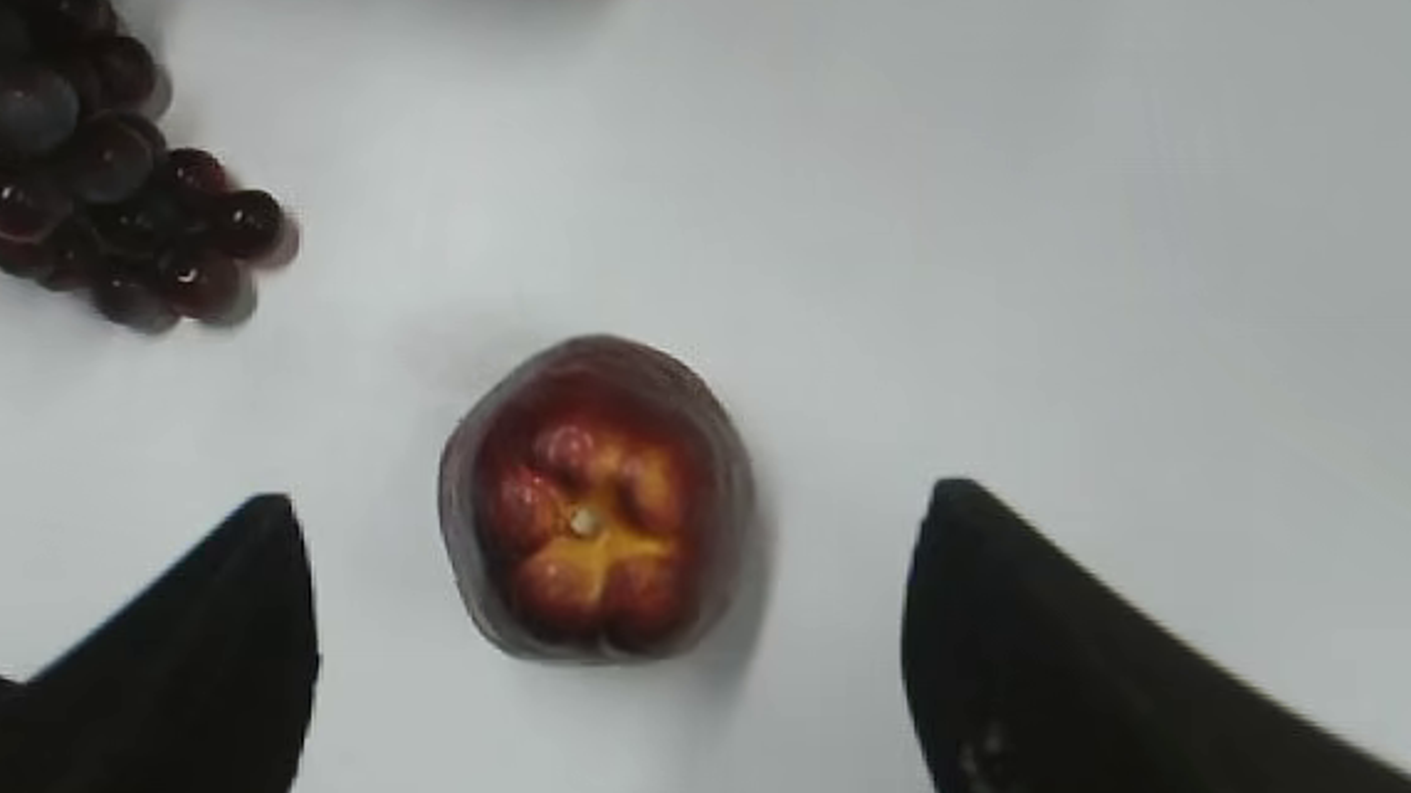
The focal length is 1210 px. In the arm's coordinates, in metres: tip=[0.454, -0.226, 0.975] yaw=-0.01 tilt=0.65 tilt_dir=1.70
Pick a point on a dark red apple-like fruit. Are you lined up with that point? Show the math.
Dark red apple-like fruit: at (596, 497)
Where the gripper would land if it went straight down: (662, 598)
Offset right in the picture ≈ -0.011 m
Offset up in the picture ≈ 0.019 m
Picture right, in the arm's axes = (cos(yaw), sin(yaw)) = (cos(-0.01), sin(-0.01)) = (1.000, -0.010)
Picture up, in the arm's axes = (-sin(yaw), cos(yaw)) = (0.010, 1.000)
Move = offset right × picture right + offset up × picture up = -0.011 × (1.000, -0.010) + 0.019 × (0.010, 1.000) = (-0.011, 0.019) m
New position = tip + move = (0.454, -0.226) + (-0.011, 0.019) = (0.443, -0.207) m
Length of the move = √((-0.011)² + 0.019²) = 0.022 m
Lined up (within 0.02 m)? 0.022 ≥ 0.02, so no
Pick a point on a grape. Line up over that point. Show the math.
Grape: at (16, 97)
Where the gripper would land if it went straight down: (662, 598)
Offset right in the picture ≈ -0.128 m
Offset up in the picture ≈ 0.101 m
Picture right, in the arm's axes = (cos(yaw), sin(yaw)) = (cos(-0.01), sin(-0.01)) = (1.000, -0.010)
Picture up, in the arm's axes = (-sin(yaw), cos(yaw)) = (0.010, 1.000)
Move = offset right × picture right + offset up × picture up = -0.128 × (1.000, -0.010) + 0.101 × (0.010, 1.000) = (-0.127, 0.102) m
New position = tip + move = (0.454, -0.226) + (-0.127, 0.102) = (0.327, -0.124) m
Length of the move = √((-0.127)² + 0.102²) = 0.163 m
Lined up before moving (within 0.02 m)? 0.163 ≥ 0.02, so no
